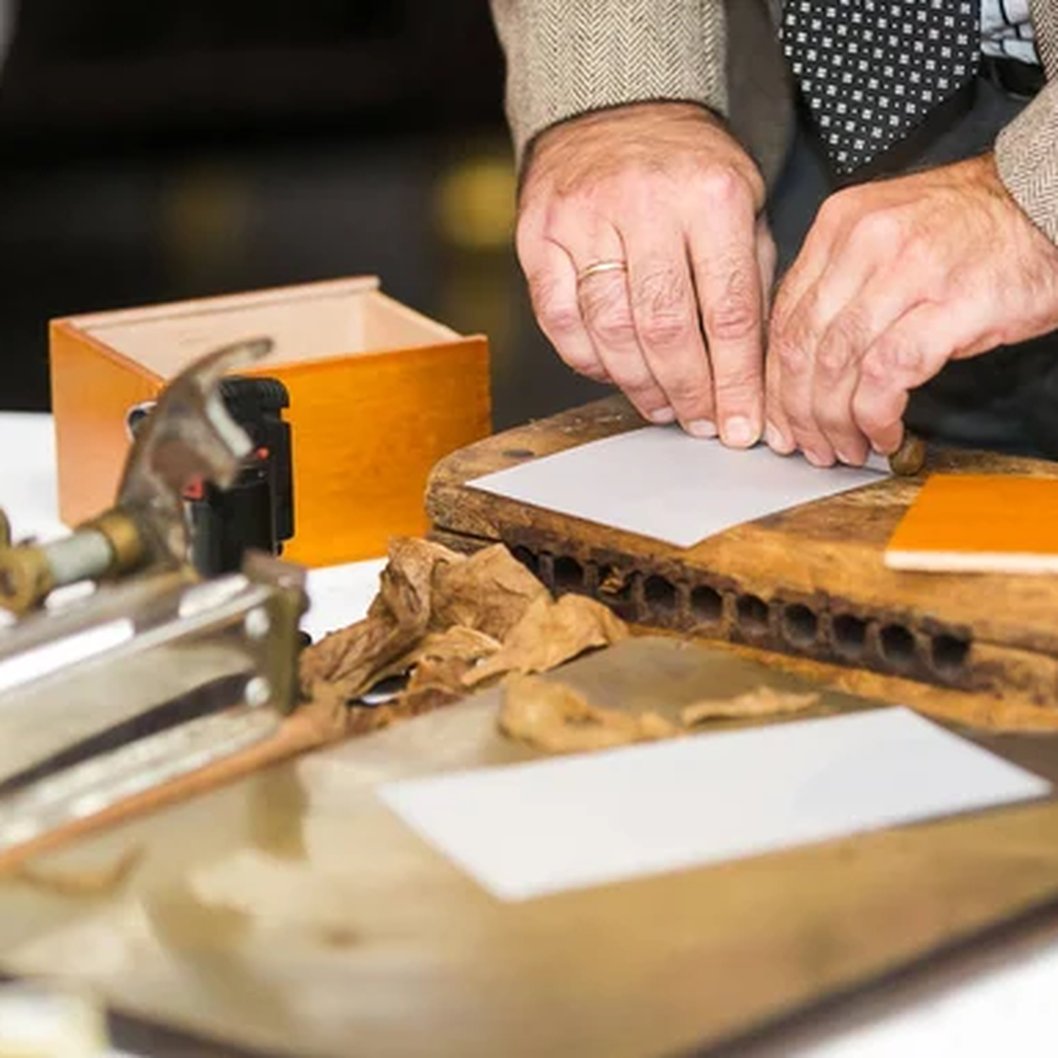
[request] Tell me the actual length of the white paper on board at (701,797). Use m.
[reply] 0.3 m.
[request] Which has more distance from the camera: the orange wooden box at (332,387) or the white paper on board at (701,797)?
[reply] The orange wooden box.
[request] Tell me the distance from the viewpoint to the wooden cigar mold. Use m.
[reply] 1.7 m.
